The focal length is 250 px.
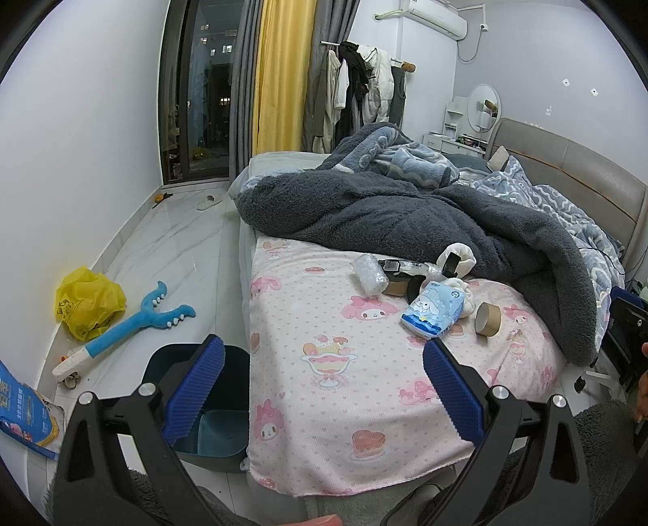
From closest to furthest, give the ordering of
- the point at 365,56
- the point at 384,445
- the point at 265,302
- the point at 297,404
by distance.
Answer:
1. the point at 384,445
2. the point at 297,404
3. the point at 265,302
4. the point at 365,56

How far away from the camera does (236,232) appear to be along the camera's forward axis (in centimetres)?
138.7

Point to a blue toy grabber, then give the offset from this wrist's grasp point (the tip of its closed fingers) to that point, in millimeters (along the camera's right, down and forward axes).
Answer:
(134, 323), offset (-688, 168, 575)

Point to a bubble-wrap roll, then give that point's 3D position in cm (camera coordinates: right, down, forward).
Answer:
(368, 273), at (6.2, 0.6, 32.9)

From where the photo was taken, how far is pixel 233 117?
1.62 m

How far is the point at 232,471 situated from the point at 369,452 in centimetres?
35.8

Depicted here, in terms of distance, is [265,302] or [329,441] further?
[265,302]

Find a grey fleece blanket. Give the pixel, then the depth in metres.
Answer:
(405,211), 0.451 metres

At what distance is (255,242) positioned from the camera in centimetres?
47.4

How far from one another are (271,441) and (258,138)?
2.06 meters

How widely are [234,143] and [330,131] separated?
77.7cm

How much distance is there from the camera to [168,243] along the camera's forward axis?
1258 mm

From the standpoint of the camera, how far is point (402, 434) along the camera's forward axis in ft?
0.61

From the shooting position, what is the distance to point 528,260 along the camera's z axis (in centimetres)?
36.5

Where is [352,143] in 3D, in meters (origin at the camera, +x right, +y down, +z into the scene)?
(0.091, -0.375, 0.674)

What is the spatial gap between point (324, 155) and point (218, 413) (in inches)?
49.86

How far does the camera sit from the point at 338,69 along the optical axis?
1.45 m

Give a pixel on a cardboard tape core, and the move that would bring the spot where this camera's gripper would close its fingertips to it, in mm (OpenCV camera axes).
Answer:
(488, 319), offset (211, 30, 130)

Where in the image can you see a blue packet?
(28, 412)

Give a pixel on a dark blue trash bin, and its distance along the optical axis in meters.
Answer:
[226,391], 0.521 meters

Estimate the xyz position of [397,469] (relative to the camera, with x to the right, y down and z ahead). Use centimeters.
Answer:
(7.3, 19.4, 17.4)

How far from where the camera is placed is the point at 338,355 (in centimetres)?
25.3

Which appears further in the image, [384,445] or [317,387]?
[317,387]
